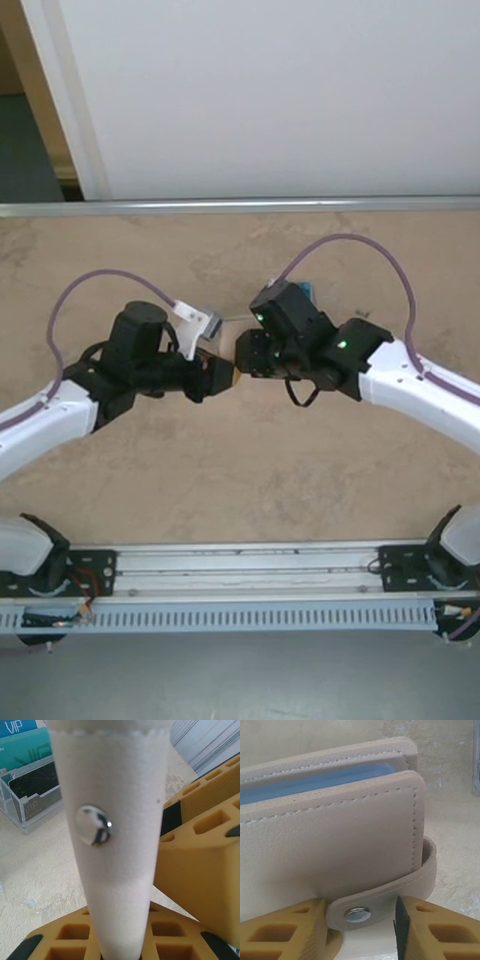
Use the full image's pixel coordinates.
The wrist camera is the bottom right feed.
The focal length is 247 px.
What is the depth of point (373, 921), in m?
0.099
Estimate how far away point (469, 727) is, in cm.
25.3
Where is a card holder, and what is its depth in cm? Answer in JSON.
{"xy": [307, 840], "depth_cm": 7.1}
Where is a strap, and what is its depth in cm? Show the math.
Location: (427, 870)
Endpoints: (337, 930), (435, 860)
Size in pixels = sqrt((435 - 337)^2 + (930 - 860)^2) = 120 px
Physical size: about 4.7 cm
Distance = focal length * physical size / size in pixels = 247 * 4.7 / 120 = 9.7 cm
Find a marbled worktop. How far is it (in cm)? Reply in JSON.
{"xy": [257, 722], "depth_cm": 38.4}
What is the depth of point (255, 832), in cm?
6.5
